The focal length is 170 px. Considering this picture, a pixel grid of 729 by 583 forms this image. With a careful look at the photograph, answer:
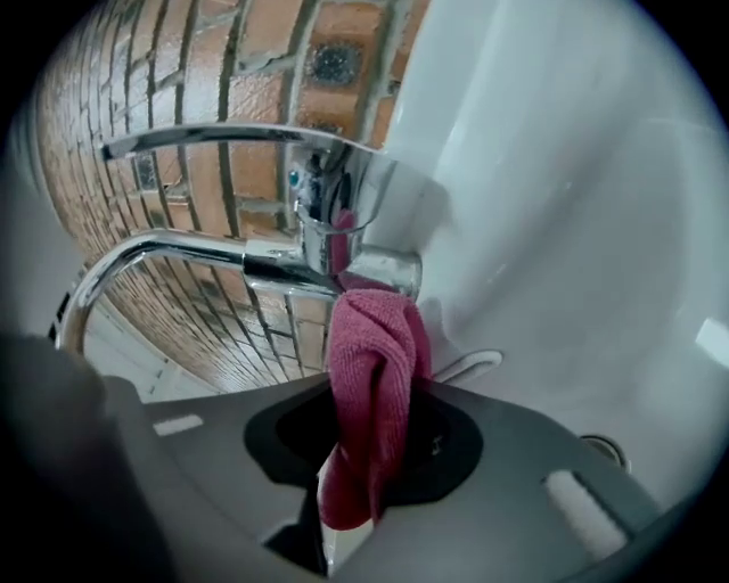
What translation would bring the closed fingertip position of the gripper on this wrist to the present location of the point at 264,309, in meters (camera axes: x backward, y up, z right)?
(-0.153, 0.020, -0.159)

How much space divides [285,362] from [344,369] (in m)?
0.455

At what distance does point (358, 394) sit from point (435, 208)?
3.99 inches

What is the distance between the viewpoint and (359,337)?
0.074 m

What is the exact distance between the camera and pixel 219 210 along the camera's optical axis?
14.3 cm

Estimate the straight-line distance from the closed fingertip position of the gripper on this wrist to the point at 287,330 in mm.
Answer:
241

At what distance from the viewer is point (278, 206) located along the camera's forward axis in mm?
142

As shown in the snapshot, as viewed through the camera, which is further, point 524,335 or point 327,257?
point 327,257

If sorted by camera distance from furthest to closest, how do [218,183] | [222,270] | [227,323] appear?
[227,323] > [222,270] > [218,183]

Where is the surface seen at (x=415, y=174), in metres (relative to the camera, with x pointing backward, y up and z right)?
(-0.093, 0.070, 0.030)

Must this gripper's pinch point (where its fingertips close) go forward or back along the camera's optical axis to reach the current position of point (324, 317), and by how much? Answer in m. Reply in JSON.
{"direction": "forward", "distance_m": 0.151}

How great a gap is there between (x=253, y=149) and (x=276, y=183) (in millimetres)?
36

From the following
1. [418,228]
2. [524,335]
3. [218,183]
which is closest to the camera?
[524,335]

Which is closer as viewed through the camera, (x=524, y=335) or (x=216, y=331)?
(x=524, y=335)

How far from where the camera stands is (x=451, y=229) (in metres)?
0.076

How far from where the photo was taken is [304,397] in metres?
0.065

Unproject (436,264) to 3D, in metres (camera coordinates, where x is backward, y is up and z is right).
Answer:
(-0.087, 0.013, 0.037)

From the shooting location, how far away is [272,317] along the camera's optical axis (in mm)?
273

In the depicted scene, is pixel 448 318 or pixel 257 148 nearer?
pixel 448 318

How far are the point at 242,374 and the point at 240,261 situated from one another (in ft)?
2.900

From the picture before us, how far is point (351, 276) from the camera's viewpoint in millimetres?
95

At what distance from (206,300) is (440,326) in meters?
0.388

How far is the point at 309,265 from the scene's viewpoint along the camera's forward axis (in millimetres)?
88

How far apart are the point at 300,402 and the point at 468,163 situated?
12.7 cm

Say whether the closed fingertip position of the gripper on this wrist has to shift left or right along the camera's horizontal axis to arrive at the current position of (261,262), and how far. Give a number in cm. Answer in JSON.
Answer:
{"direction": "left", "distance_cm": 5.2}

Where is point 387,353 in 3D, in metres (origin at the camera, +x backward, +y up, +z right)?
(-0.072, -0.028, 0.010)

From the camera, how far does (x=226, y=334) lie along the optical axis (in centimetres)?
35.9
